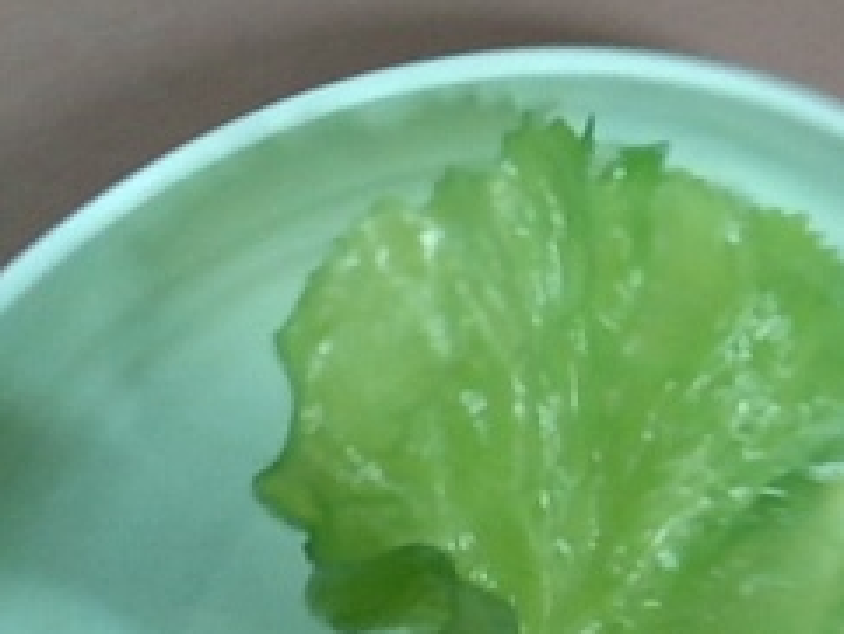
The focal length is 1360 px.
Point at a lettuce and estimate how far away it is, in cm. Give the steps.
Pixel: (583, 439)
Edge pixels: (516, 623), (777, 207)
Apparent size = sqrt((777 - 516)^2 + (623 - 207)^2) = 491 px
Real size ≈ 6.4 cm
Depth = focal length * real size / apparent size = 1360 * 6.4 / 491 = 17.7 cm
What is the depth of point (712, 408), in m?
0.174
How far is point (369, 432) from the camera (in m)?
0.164
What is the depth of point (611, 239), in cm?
17.1
